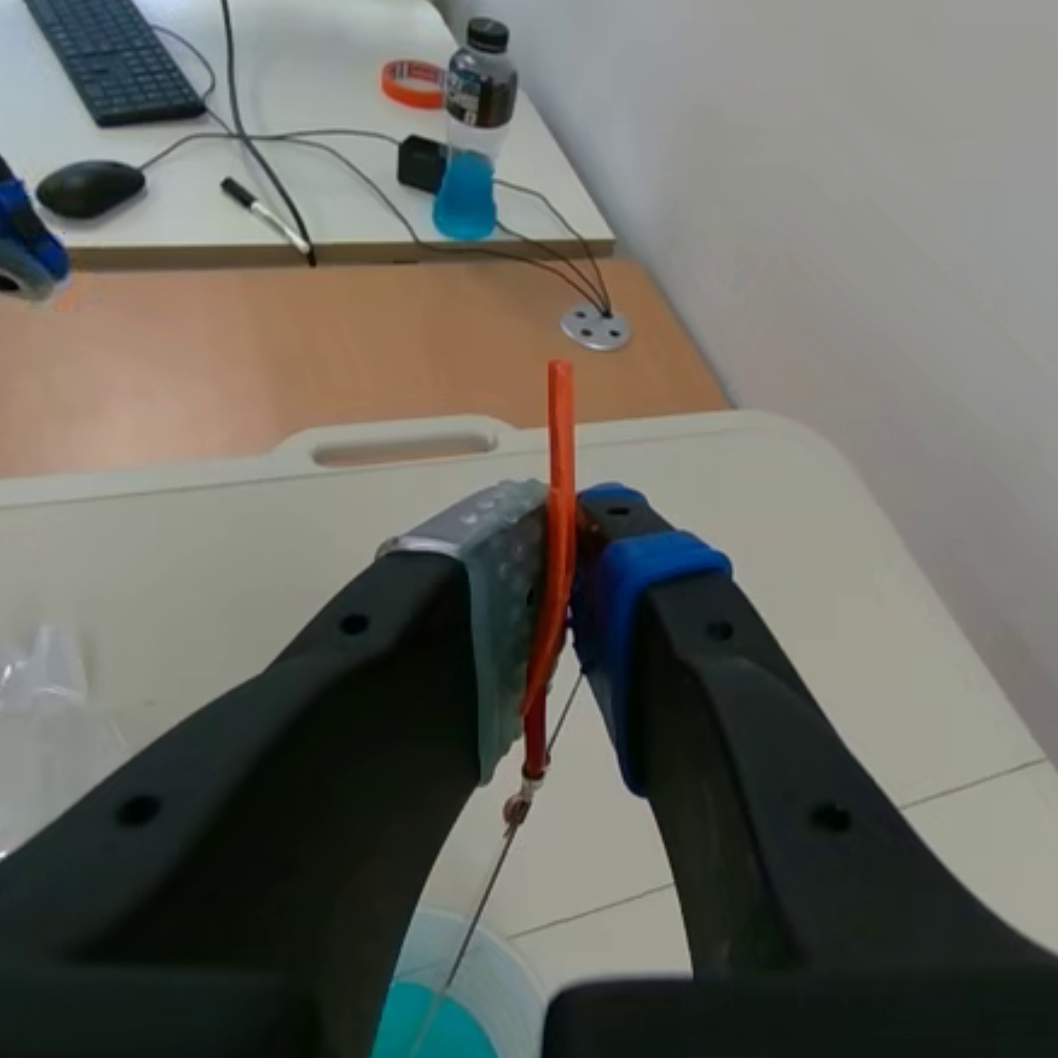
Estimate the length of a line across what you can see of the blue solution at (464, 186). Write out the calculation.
Real size ≈ 9.1 cm
Opposite edges: (464, 150), (464, 240)
Size in the image = 240 - 150 = 90 px
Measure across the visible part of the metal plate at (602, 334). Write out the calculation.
Real size ≈ 7.2 cm
Opposite edges: (562, 316), (628, 340)
Size in the image = √((628 - 562)² + (340 - 316)²) = 70 px
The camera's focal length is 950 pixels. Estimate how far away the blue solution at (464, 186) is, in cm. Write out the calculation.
Distance = focal length · real size / size in the image = 950 · 9.1 / 90 = 96.1 cm
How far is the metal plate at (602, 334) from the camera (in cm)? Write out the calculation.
Distance = focal length · real size / size in the image = 950 · 7.2 / 70 = 97.7 cm
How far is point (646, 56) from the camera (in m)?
1.015
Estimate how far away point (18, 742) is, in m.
0.367
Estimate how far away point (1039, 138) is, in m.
0.609
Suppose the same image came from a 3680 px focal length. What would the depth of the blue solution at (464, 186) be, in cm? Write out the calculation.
Distance = focal length · real size / size in the image = 3680 · 9.1 / 90 = 372.1 cm
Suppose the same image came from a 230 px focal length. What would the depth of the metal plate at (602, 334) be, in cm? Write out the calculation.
Distance = focal length · real size / size in the image = 230 · 7.2 / 70 = 23.7 cm
